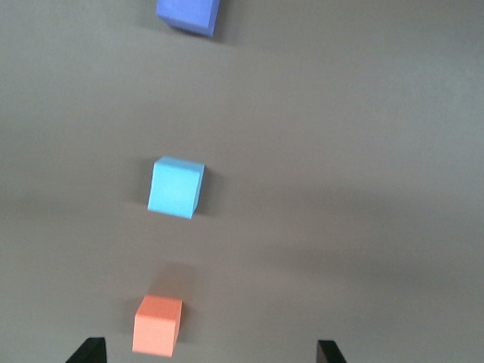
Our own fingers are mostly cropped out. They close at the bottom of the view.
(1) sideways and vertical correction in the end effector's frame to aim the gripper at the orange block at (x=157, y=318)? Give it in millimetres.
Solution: left 105 millimetres, down 129 millimetres
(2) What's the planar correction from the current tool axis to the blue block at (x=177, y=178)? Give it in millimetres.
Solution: left 64 millimetres, up 75 millimetres
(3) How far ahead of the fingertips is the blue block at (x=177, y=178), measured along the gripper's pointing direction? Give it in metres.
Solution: ~0.302 metres
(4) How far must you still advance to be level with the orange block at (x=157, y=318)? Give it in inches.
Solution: ~13.7 inches
